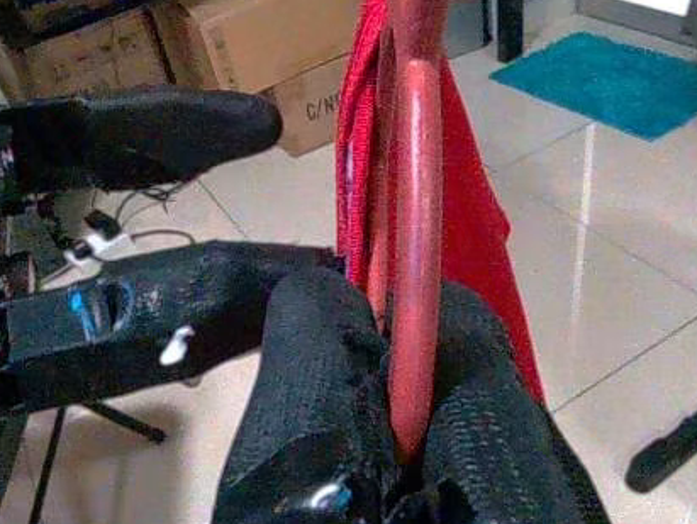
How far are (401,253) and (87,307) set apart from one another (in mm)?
83

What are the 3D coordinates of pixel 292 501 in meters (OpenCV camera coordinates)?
(-0.005, 0.020, 0.057)

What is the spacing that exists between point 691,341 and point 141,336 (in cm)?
110.6

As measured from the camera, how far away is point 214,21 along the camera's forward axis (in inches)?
55.89

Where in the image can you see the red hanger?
[407, 248]

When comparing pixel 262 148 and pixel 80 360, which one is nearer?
pixel 80 360

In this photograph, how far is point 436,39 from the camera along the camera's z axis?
6.8 cm

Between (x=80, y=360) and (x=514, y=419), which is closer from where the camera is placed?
(x=514, y=419)

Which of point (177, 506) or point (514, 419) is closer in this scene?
point (514, 419)

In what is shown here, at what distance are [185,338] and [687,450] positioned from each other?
3.105ft

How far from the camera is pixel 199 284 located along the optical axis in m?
0.13

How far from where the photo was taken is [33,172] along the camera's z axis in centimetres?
16.7

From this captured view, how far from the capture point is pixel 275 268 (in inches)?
5.49

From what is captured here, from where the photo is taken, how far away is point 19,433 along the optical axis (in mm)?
783

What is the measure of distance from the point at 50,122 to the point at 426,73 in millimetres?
127

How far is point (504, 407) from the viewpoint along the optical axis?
2.56 inches

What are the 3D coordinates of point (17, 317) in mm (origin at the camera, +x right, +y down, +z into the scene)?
(-61, 10, 125)

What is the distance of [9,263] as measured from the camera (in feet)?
0.49
